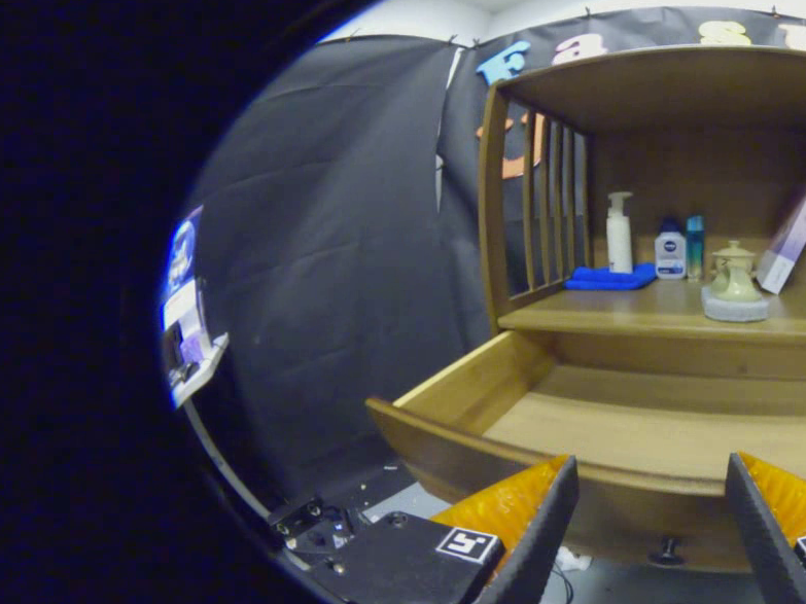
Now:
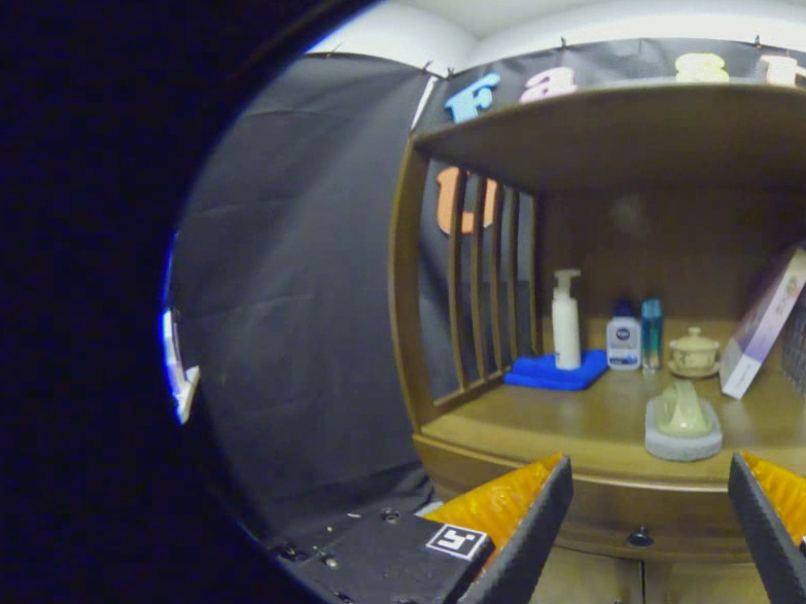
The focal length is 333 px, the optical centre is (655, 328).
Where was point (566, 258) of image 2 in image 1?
[616, 186]
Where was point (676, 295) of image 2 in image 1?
[716, 215]
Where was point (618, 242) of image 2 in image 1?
[663, 171]
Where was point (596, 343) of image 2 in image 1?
[645, 256]
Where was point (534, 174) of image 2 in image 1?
[586, 117]
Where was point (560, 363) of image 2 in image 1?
[615, 270]
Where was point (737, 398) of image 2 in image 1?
[775, 293]
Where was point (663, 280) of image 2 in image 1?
[704, 201]
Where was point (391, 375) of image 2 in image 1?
[433, 316]
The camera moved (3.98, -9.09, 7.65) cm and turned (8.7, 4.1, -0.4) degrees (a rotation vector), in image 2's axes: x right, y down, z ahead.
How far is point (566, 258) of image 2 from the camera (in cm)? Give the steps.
Same point in image 1: (616, 186)
Lens distortion: too large to triangulate
Depth ≈ 58.5 cm
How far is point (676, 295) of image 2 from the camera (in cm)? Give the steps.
Same point in image 1: (716, 215)
Lens distortion: too large to triangulate
Depth ≈ 57.6 cm
